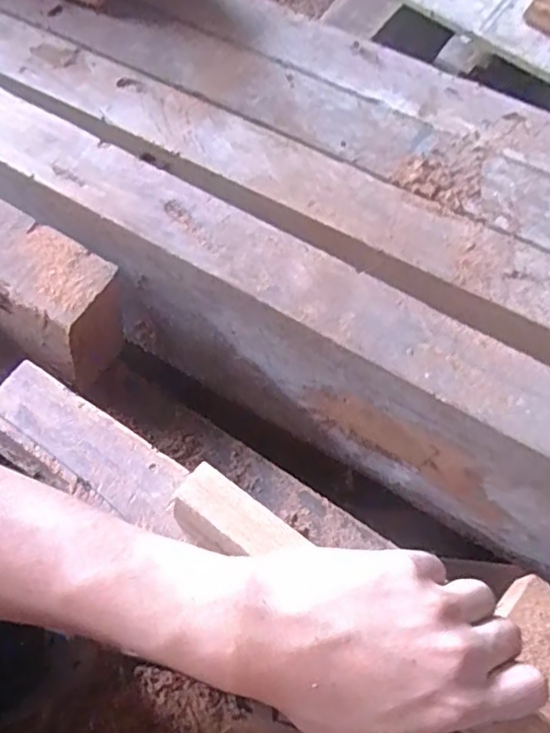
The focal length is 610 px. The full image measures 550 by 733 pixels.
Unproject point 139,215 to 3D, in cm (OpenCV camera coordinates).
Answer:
(-8.7, -9.0, 40.0)

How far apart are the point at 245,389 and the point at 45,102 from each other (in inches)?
9.60

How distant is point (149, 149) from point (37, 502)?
0.278 m

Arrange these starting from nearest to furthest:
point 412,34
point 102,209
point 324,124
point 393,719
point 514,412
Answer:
point 393,719, point 514,412, point 102,209, point 324,124, point 412,34

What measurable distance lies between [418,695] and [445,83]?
1.359 feet

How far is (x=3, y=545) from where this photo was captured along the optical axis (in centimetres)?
22.0

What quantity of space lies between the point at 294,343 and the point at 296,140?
0.469 feet

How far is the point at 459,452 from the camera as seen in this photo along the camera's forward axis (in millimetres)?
394

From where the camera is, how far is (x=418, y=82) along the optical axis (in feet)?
1.602

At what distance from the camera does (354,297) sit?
1.276ft

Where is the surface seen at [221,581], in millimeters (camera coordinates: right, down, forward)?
(-21, 85, 231)

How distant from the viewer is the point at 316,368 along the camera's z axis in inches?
16.01

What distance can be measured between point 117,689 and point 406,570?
47.6 cm

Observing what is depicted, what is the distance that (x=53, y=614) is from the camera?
21.9 cm

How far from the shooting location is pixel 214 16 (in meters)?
0.492

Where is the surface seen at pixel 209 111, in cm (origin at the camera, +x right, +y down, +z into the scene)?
(-4.8, -16.3, 45.0)

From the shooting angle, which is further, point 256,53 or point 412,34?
point 412,34

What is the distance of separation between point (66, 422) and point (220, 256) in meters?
0.141

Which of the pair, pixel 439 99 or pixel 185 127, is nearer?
pixel 185 127

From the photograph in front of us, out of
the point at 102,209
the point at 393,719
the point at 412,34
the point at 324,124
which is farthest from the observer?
the point at 412,34

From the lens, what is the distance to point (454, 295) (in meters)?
0.404

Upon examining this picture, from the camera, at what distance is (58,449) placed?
0.318 metres

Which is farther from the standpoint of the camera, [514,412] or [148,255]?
[148,255]
